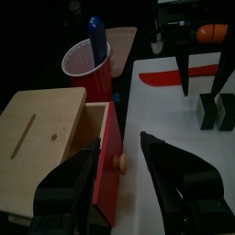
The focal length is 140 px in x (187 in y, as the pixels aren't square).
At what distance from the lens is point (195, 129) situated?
0.250 m

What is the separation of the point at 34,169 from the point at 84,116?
9.0cm

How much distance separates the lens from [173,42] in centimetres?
39.8

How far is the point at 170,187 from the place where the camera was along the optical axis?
0.361 ft

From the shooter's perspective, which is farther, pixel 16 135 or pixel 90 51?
pixel 90 51

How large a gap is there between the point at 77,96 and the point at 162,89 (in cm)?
19.4

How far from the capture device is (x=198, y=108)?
0.250m

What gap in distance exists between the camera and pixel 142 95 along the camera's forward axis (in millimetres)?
321

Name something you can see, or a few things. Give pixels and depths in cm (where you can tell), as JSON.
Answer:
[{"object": "red knife", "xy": [177, 75]}, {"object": "red cup", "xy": [87, 66], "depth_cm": 31.4}]

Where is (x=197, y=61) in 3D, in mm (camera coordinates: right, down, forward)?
(191, -104, 334)

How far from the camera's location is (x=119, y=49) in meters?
0.442

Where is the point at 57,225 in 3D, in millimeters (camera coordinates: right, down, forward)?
(-29, 37, 66)

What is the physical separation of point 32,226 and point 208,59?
394 mm

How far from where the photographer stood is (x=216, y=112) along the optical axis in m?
0.219

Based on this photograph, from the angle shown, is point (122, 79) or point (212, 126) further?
point (122, 79)

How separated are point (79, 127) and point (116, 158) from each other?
0.087 metres

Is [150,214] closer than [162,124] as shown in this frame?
Yes

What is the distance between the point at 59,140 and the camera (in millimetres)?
178
